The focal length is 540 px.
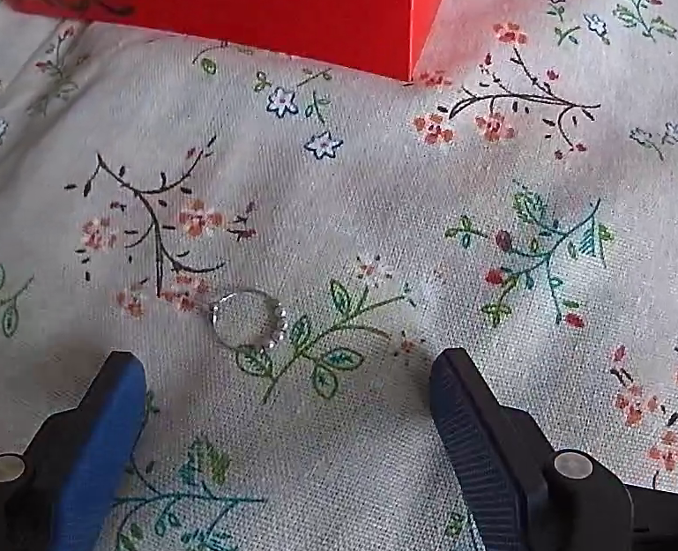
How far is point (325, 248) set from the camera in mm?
133

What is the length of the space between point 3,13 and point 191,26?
0.353 ft

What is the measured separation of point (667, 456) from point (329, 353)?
0.086m

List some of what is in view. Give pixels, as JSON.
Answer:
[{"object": "silver ring", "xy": [248, 320]}]

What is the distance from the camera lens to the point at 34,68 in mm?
174

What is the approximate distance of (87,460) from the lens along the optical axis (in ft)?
0.262

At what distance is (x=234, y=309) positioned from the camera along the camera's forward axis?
0.416 feet

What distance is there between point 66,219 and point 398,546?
0.118 meters

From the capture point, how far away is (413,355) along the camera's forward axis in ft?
0.399

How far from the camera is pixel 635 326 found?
123 mm

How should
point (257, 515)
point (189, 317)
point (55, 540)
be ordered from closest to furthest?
point (55, 540)
point (257, 515)
point (189, 317)

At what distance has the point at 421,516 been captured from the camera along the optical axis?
0.346 ft

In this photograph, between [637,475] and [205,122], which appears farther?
[205,122]

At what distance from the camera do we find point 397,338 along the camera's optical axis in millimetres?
123

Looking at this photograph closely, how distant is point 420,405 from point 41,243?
107 mm

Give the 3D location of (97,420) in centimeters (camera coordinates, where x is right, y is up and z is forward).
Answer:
(-4.2, -2.7, 8.8)

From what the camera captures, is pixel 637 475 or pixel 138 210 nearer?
pixel 637 475

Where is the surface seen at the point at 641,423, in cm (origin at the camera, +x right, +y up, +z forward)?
(7.2, -3.6, 11.2)
